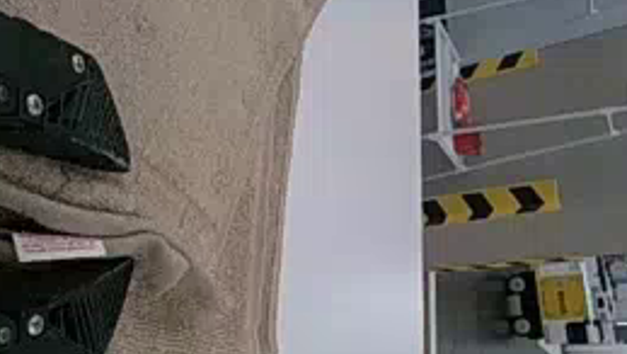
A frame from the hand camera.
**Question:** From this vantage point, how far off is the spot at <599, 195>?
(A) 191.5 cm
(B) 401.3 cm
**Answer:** A

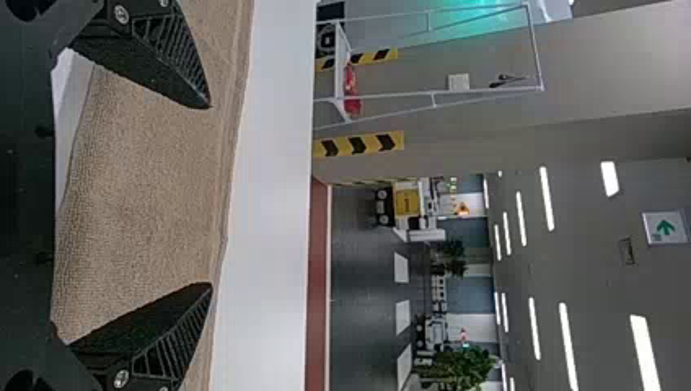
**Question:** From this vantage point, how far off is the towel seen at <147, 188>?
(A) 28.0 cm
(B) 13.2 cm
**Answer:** A

